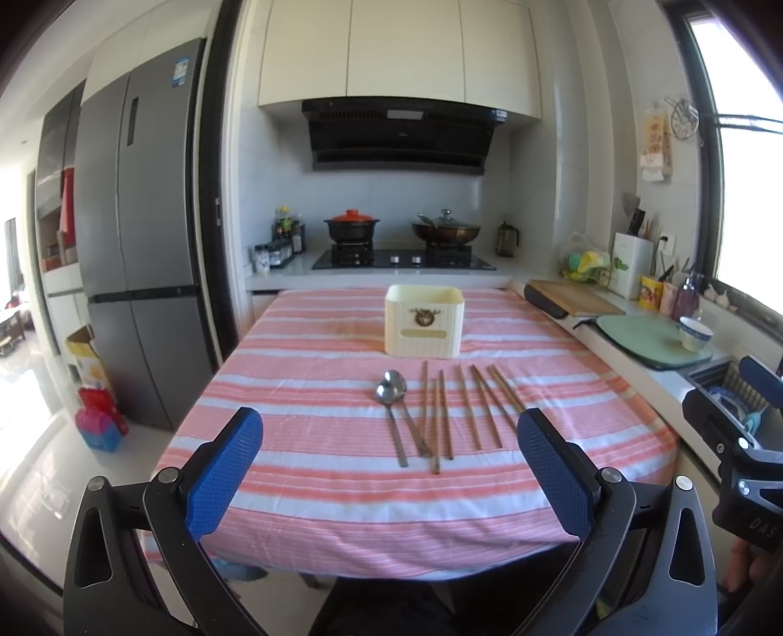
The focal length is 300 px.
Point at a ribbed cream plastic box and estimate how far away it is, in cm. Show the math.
Pixel: (422, 325)
Edges: (385, 320), (462, 323)
Span in pixels = √((462 − 385)² + (323 − 320)²) = 77 px
Actual span ≈ 15.7 cm
Distance from the camera = focal length × actual span ÷ span in pixels = 300 × 15.7 ÷ 77 = 61.2 cm
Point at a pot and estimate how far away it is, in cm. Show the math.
Pixel: (352, 226)
Edges: (328, 226), (374, 226)
Span in pixels = 374 − 328 = 46 px
Actual span ≈ 19.9 cm
Distance from the camera = focal length × actual span ÷ span in pixels = 300 × 19.9 ÷ 46 = 129.8 cm
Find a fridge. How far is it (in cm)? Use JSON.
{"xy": [156, 347], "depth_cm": 105.8}
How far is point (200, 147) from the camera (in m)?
0.759
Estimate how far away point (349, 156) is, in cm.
131.0
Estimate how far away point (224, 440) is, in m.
0.083
